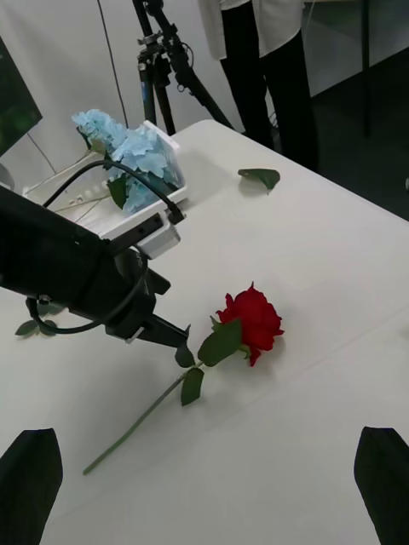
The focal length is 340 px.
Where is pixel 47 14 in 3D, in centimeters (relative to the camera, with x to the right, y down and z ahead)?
(-84.0, -143.0, 182.2)

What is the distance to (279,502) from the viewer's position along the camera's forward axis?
0.313 m

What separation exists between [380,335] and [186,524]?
0.956ft

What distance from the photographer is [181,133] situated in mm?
1048

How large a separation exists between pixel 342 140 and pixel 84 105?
1.649 metres

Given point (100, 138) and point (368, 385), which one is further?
point (100, 138)

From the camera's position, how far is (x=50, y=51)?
1.919 meters

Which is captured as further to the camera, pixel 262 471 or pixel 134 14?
pixel 134 14

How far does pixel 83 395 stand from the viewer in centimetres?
48.1

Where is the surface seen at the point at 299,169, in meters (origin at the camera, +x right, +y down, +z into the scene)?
(0.204, -0.213, 0.685)

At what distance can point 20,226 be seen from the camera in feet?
0.935

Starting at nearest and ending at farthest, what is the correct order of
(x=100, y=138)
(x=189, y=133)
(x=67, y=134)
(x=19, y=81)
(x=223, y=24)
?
(x=100, y=138) < (x=189, y=133) < (x=223, y=24) < (x=19, y=81) < (x=67, y=134)

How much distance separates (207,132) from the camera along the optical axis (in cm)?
98.3

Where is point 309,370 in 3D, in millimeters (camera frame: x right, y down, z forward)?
(128, 114, 390)

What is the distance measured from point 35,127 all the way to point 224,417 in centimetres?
229.9

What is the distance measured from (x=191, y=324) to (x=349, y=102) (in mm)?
2513

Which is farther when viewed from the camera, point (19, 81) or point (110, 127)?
point (19, 81)

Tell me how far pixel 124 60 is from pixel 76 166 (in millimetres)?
1635

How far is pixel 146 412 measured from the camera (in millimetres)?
427

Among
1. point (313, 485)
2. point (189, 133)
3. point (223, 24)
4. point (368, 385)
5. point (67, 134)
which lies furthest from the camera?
point (67, 134)

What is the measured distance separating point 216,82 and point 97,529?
2.567 meters

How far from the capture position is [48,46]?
1.902 metres

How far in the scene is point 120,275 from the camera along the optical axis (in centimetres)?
34.1
